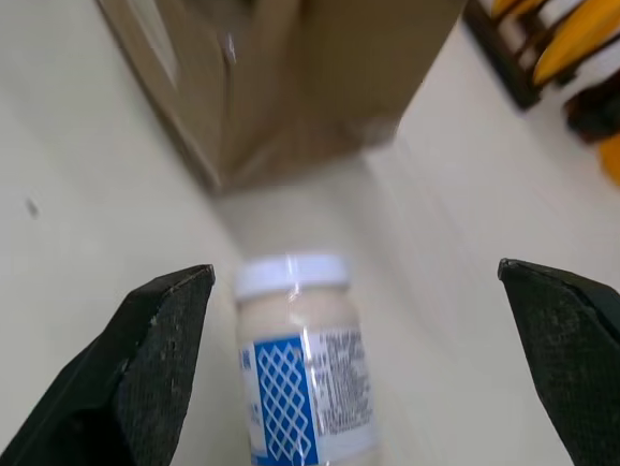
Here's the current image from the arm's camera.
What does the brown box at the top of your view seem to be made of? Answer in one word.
Cardboard

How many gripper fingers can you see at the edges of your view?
Two gripper fingers are visible.

What depth does the camera see the surface at <116, 326> at (cm)? Digits only.
6.9

Looking at this photo, what's the depth of the jar near <304, 372> (cm)? Digits only.
13.3

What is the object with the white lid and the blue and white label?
It is a jar with pale, cream-coloured contents.

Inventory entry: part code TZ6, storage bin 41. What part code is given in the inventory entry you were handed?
TZ6

